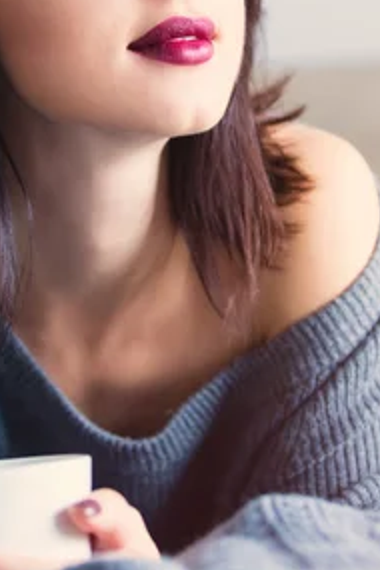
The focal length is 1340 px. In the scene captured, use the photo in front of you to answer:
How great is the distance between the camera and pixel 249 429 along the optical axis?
0.95 meters

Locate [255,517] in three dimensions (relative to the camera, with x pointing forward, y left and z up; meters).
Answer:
(0.57, -0.03, -0.10)

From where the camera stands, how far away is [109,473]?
940 millimetres

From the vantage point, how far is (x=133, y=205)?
0.95 m

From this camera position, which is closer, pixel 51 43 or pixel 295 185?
pixel 51 43

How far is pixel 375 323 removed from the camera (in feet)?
3.07

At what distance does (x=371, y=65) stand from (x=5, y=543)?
1.26 meters

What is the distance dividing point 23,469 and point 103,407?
1.19ft

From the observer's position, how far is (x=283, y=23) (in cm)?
186

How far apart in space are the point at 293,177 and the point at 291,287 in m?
0.09

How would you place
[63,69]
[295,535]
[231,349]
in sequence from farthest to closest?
[231,349] → [63,69] → [295,535]

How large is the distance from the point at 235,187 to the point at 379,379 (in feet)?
0.55

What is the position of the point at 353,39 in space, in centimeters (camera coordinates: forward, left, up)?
(188, -23, 35)

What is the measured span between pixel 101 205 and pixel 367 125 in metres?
0.81

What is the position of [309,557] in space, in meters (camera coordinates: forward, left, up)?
(0.53, -0.05, -0.10)

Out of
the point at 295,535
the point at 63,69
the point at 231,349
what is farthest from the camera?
the point at 231,349

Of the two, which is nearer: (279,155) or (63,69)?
(63,69)

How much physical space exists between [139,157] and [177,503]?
26 centimetres

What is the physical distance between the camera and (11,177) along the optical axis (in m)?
0.96

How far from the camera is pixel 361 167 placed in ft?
3.41

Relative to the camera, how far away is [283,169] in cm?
101

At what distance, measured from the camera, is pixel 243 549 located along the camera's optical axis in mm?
535
